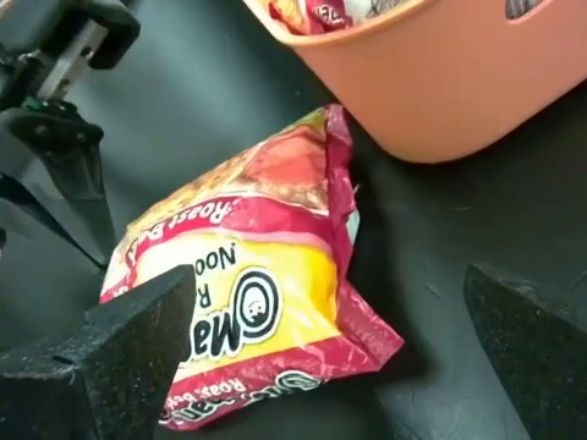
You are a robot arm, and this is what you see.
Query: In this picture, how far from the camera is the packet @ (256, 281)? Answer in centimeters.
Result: Approximately 13.0cm.
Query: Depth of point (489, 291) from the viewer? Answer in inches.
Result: Somewhere near 3.7in.
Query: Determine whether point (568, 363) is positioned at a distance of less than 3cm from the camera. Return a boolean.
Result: False
